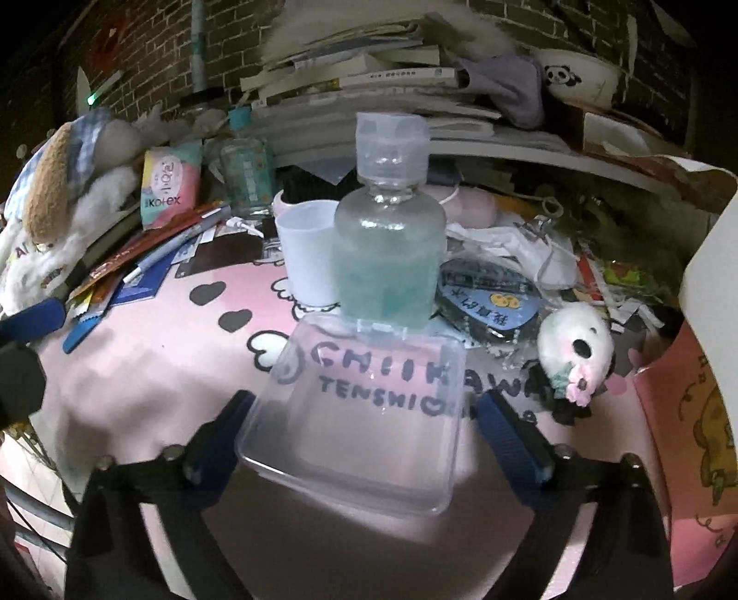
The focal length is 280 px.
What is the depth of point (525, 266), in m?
0.19
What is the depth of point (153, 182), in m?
0.20
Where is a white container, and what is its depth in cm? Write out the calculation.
Pixel: (313, 286)
Endpoints: (306, 306), (307, 201)
Apparent span = √((307 − 306)² + (306 − 201)²) = 105 px
Real span ≈ 6.1 cm
Distance = focal length × real span / apparent span = 280 × 6.1 / 105 = 16.3 cm
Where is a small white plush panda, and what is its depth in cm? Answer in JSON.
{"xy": [575, 340], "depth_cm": 10.4}
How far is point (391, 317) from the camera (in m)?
0.12
